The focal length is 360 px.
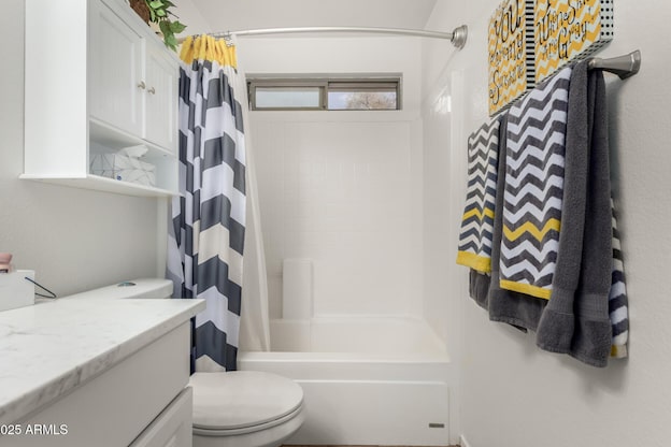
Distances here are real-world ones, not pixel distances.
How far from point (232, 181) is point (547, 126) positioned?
1.27 meters

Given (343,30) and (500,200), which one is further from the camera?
(343,30)

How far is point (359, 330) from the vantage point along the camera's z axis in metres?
2.57

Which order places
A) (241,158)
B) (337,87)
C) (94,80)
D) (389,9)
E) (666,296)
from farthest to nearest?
1. (337,87)
2. (389,9)
3. (241,158)
4. (94,80)
5. (666,296)

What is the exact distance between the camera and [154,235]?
1.73m

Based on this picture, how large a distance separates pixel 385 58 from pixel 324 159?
89 cm

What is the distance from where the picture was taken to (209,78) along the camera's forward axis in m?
1.67

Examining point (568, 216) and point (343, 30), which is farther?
point (343, 30)

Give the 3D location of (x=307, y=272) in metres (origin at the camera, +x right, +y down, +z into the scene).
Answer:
(-0.20, 0.35, 2.58)

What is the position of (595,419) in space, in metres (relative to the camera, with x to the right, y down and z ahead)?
(0.59, 0.44, 0.82)

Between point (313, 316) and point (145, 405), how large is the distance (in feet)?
6.36

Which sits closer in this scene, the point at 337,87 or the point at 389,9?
the point at 389,9

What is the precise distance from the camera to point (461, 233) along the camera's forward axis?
4.43 feet

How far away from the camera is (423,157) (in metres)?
2.55

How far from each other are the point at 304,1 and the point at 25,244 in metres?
1.96

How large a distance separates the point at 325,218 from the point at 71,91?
1.80m

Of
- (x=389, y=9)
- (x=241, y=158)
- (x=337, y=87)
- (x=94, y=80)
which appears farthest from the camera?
(x=337, y=87)

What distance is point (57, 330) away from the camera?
0.69 meters

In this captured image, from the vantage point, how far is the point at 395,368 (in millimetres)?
1697

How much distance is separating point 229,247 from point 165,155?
49cm

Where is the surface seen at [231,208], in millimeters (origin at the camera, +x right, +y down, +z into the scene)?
(-483, -68, 1678)

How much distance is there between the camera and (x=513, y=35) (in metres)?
1.16

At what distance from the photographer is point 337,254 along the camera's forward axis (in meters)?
2.66
